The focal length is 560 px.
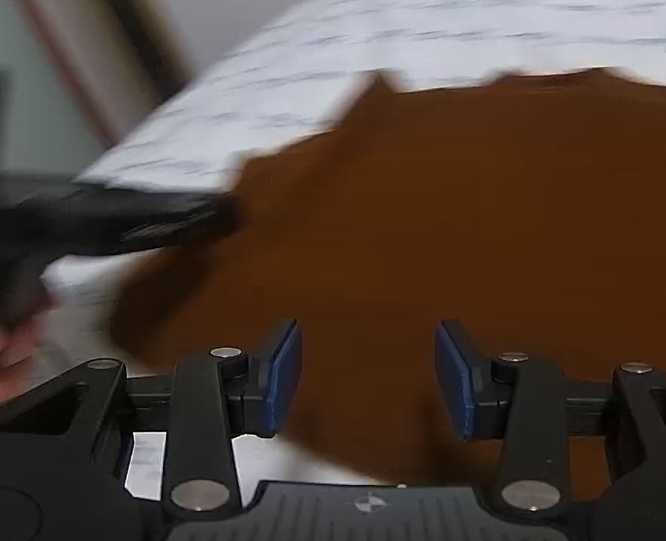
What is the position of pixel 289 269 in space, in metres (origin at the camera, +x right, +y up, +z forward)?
(-0.024, 0.000, 0.313)

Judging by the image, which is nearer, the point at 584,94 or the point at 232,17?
the point at 584,94

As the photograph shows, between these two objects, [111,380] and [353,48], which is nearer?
[111,380]

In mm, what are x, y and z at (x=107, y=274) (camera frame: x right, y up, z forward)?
(-164, -6, 388)

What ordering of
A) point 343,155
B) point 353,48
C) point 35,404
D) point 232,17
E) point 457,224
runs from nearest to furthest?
point 35,404
point 457,224
point 343,155
point 353,48
point 232,17

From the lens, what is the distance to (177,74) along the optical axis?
1027 millimetres

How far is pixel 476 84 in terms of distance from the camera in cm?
38.8

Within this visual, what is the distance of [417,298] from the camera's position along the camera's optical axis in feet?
0.867

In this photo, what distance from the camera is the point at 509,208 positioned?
0.924 ft

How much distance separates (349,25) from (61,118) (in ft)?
2.952

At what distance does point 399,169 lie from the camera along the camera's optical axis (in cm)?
34.2

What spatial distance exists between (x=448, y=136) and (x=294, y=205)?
10.8cm

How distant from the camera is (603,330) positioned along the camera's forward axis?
0.689 ft

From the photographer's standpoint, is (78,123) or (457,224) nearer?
(457,224)

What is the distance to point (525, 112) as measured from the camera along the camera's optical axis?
0.334 m

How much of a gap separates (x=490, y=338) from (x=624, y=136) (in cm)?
15.3

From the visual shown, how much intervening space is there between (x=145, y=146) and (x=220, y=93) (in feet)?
0.326

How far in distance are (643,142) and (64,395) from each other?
30.3 centimetres

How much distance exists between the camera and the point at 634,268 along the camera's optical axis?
0.731 ft

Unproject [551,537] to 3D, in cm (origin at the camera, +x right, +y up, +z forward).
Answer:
(2.3, -2.9, 5.3)

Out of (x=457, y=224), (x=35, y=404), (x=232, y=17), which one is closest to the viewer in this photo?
(x=35, y=404)

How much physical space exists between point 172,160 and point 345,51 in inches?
7.46

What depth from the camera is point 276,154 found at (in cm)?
40.2
